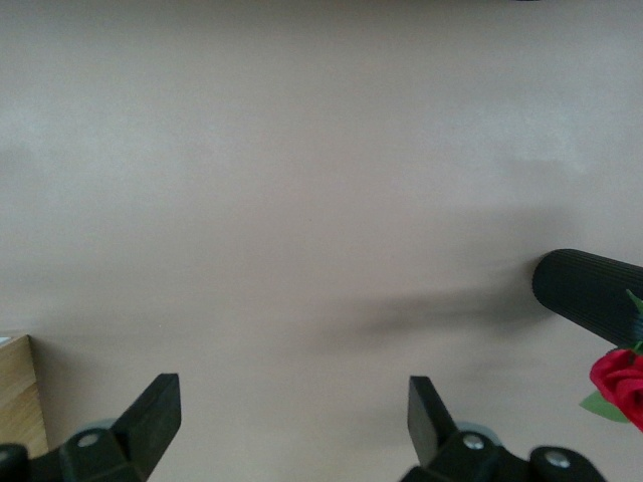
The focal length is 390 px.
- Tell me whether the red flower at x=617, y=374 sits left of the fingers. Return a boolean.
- False
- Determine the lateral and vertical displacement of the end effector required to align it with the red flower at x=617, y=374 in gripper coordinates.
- Move the gripper 19.7 centimetres right and 3.3 centimetres down.
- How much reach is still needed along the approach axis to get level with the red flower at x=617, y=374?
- Around 7.5 centimetres forward.
